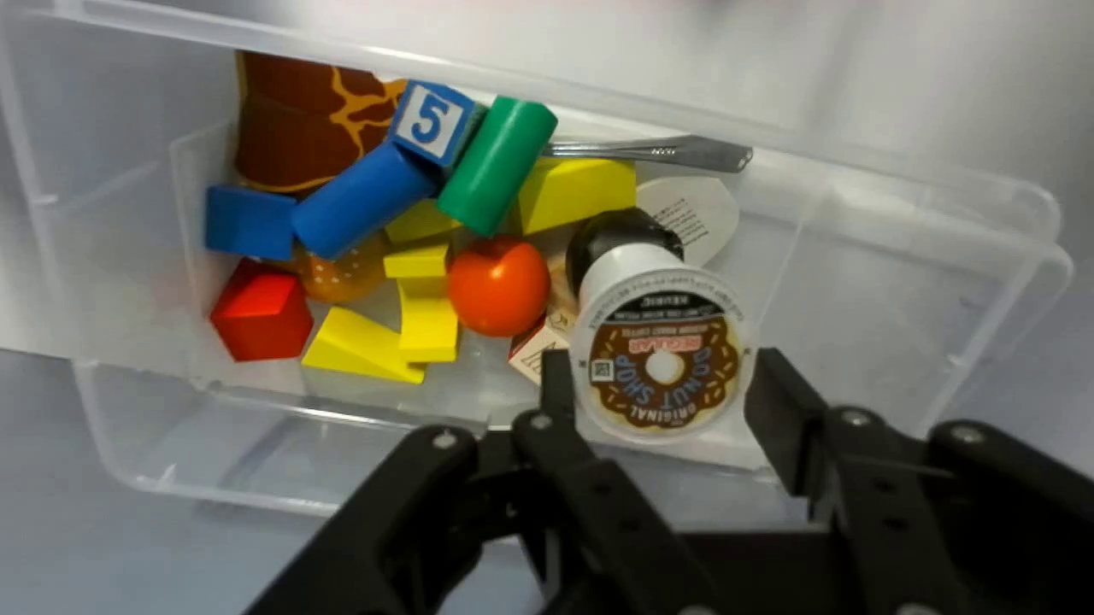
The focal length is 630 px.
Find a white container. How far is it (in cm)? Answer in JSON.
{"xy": [894, 266], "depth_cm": 33.8}
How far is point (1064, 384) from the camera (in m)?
0.385
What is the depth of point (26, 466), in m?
0.341
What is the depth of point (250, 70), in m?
0.273
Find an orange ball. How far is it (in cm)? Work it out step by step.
Location: (499, 278)
Endpoints: (449, 286), (549, 286)
Span in the image = 549 − 449 = 100 px
Actual span ≈ 4.9 cm
Distance from the camera = focal length × actual span ÷ span in the image = 630 × 4.9 ÷ 100 = 30.9 cm
